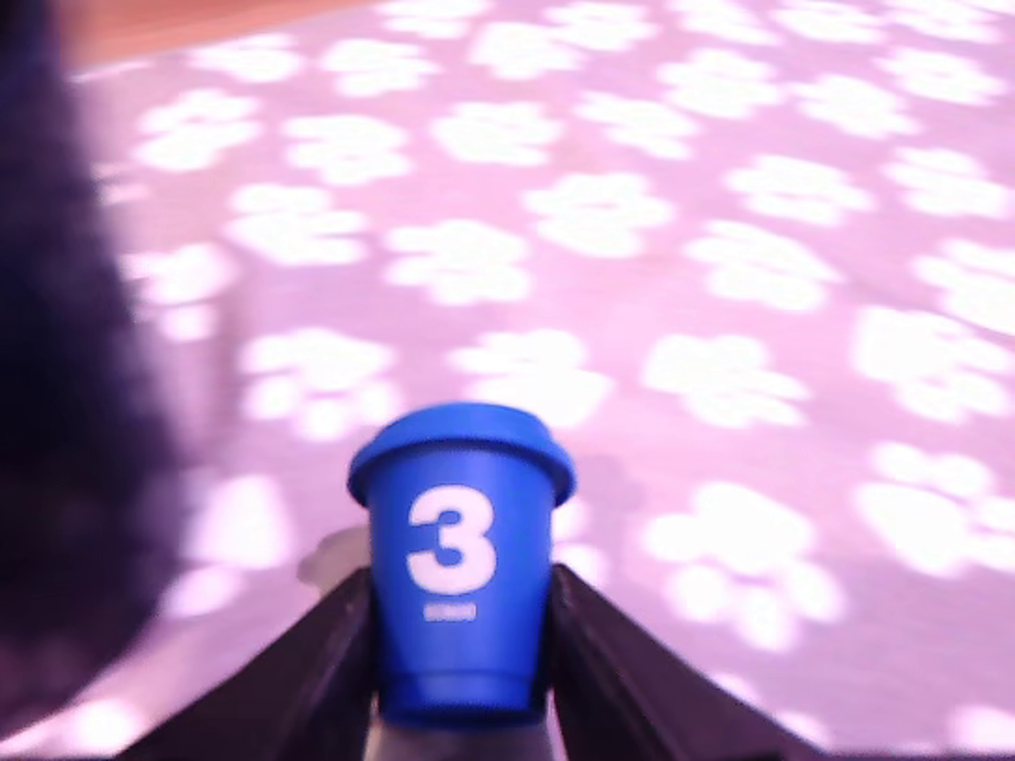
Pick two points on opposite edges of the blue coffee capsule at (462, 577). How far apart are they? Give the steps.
True size ≈ 4.3 cm
Edges: (462, 403), (462, 726)
Apparent size = 726 - 403 = 323 px
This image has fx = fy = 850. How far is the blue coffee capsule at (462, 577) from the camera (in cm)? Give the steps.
Distance from the camera = focal length * true size / apparent size = 850 * 4.3 / 323 = 11.3 cm
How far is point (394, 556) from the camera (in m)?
0.118
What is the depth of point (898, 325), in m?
0.196
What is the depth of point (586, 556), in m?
0.156
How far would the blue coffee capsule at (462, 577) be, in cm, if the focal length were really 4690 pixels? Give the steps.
Distance from the camera = focal length * true size / apparent size = 4690 * 4.3 / 323 = 62.4 cm
